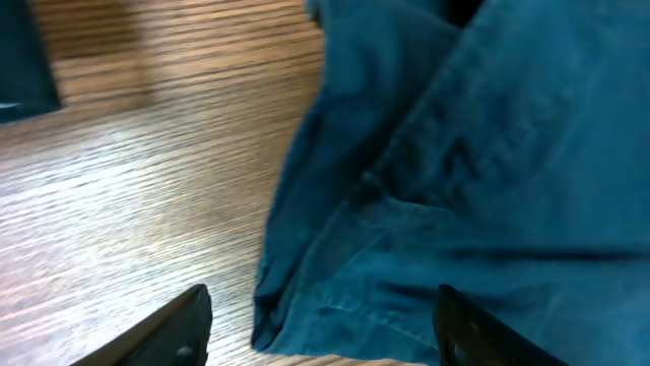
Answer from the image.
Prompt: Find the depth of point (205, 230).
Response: Roughly 129 mm.

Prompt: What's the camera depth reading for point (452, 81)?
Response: Roughly 138 mm.

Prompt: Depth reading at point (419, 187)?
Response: Roughly 140 mm.

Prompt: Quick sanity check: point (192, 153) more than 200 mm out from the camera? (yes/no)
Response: No.

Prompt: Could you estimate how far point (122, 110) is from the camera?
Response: Roughly 117 mm.

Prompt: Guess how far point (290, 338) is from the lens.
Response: Roughly 137 mm.

